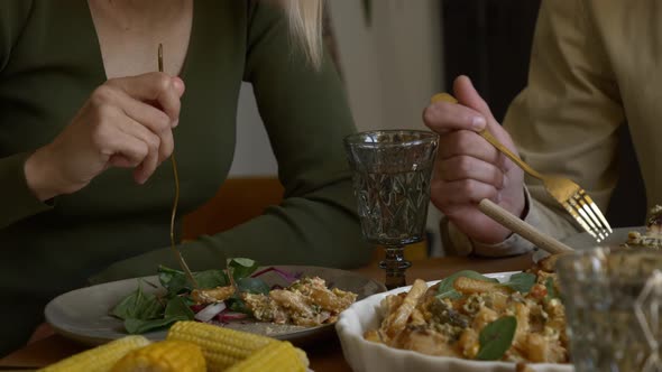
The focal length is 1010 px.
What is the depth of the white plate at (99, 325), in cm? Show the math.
Edge pixels: (51, 300), (377, 293)
Actual size ≈ 36.5 cm
Apparent size = √((377 − 51)² + (300 − 293)²) = 326 px
Distance = focal length × actual size / apparent size = 1010 × 36.5 / 326 = 113.1 cm
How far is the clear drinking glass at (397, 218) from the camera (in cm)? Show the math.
Edge pixels: (391, 129), (391, 288)
Actual size ≈ 18.2 cm
Apparent size = 288 − 129 = 159 px
Distance = focal length × actual size / apparent size = 1010 × 18.2 / 159 = 115.6 cm
